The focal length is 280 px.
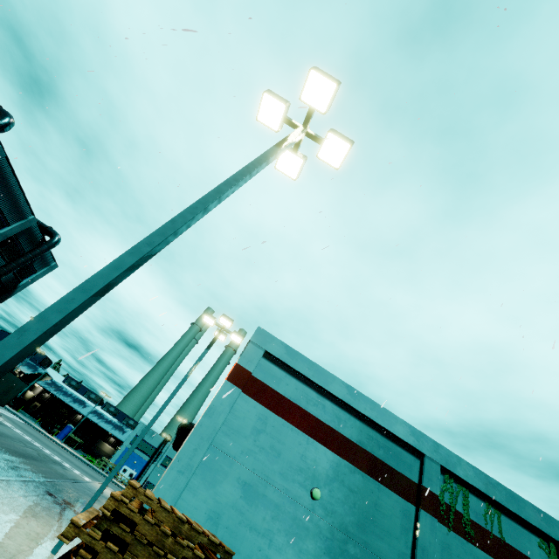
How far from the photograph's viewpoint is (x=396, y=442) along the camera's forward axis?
48.6 ft

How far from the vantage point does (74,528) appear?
3820mm

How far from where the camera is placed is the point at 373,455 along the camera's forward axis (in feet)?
46.1

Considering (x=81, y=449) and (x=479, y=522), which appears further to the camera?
(x=81, y=449)

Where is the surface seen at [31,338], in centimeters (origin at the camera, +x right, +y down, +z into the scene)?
(-218, 52, 246)

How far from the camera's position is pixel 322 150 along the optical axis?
681 cm

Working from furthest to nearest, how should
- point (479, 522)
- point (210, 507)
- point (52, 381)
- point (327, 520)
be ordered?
point (52, 381)
point (479, 522)
point (327, 520)
point (210, 507)

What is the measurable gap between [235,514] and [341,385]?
7.55m

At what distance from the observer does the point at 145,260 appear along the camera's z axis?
3.40 m

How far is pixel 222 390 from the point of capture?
521 inches

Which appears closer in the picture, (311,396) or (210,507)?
(210,507)

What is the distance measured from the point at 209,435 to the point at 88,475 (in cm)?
3697

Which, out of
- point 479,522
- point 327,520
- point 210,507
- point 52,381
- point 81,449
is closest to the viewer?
point 210,507

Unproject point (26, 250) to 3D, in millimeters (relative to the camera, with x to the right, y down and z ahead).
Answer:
(-27918, -3231, 30859)

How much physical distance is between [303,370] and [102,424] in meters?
68.4

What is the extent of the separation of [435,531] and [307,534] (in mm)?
6309

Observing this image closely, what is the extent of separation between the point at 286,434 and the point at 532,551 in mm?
13774

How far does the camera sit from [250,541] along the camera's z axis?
1070 cm

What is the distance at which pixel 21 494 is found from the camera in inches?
480

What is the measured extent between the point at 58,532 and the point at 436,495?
16607 millimetres

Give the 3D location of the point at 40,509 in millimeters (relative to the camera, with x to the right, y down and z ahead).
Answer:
(-10270, 9894, 12016)

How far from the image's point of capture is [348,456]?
13625 mm

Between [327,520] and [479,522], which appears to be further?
[479,522]
